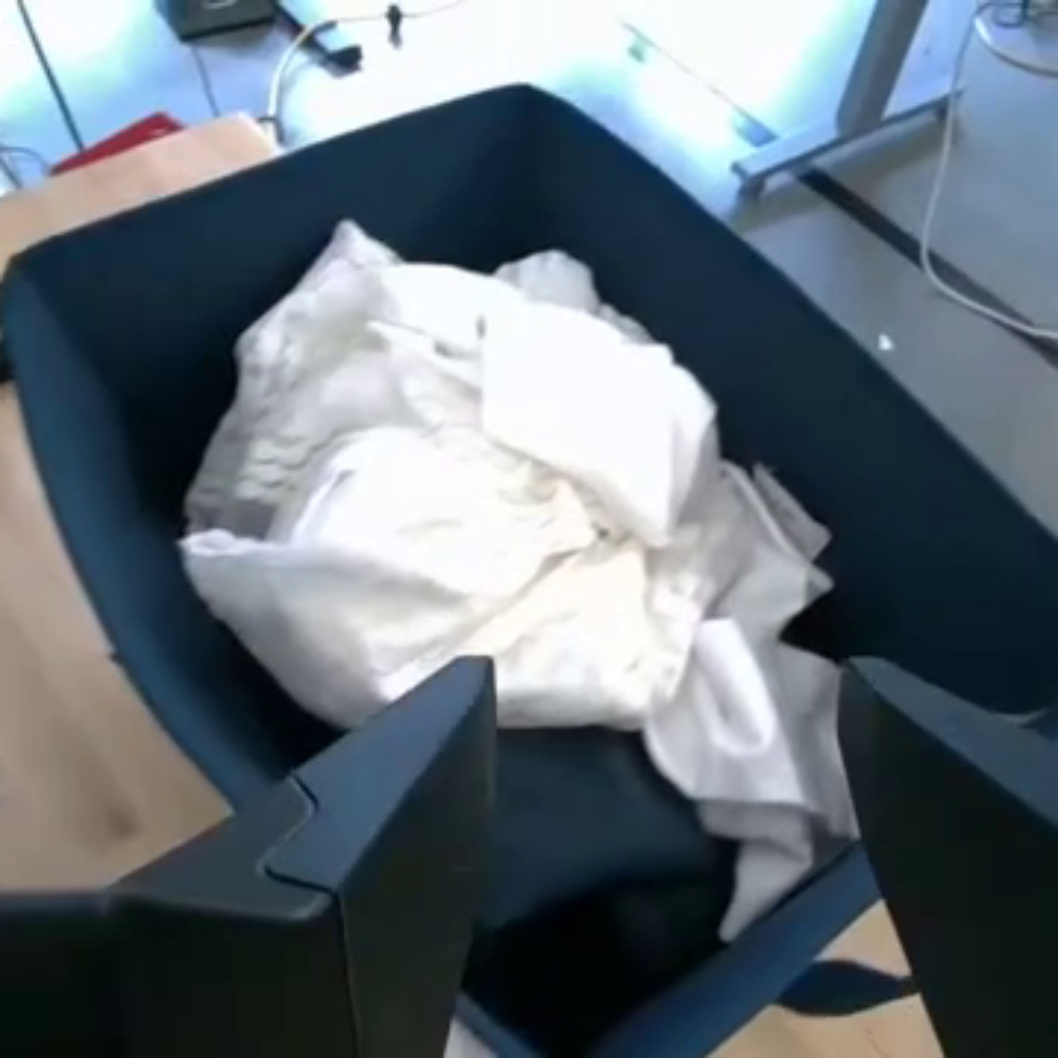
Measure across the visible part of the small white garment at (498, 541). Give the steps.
Real size ≈ 31.8 cm
Endpoints: (270, 313), (812, 855)
Apparent size = √((812 − 270)² + (855 − 313)²) = 767 px
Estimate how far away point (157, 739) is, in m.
0.54
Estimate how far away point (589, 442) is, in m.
0.38
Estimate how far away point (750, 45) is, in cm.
248.9
